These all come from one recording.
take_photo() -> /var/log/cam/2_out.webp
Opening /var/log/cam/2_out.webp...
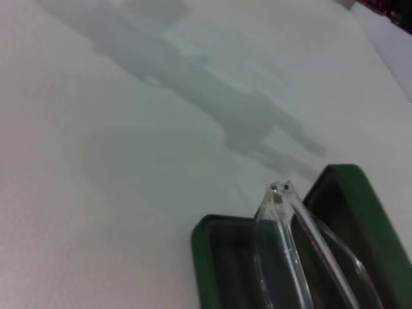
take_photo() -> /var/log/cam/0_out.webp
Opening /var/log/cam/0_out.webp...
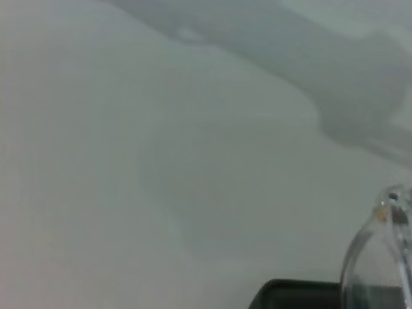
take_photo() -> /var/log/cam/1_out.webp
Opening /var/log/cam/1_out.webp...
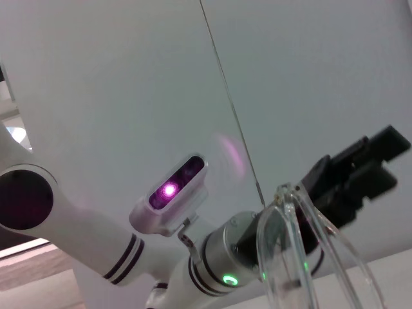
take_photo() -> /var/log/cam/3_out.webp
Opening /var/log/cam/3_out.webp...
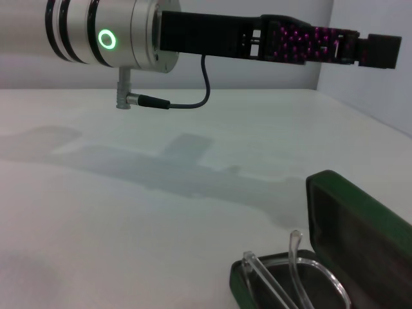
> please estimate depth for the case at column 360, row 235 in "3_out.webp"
Roughly 21.3cm
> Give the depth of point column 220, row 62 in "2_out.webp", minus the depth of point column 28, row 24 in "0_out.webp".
7.0cm
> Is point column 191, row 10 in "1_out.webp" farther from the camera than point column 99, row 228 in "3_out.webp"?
Yep
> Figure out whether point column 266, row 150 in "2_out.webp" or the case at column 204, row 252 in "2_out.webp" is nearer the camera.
The case at column 204, row 252 in "2_out.webp"
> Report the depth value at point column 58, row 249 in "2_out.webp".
Roughly 18.4cm
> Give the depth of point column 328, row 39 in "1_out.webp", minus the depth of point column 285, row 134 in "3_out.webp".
18.0cm
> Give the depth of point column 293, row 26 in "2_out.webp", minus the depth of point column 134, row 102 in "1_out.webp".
-19.5cm
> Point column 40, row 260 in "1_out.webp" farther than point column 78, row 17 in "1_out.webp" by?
Roughly 386.1cm
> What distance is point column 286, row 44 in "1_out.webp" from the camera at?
Roughly 72.9cm
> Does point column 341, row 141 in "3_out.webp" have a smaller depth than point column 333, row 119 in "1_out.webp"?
Yep
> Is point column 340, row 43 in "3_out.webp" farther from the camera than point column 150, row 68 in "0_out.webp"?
Nope
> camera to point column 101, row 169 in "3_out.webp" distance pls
Roughly 39.7cm
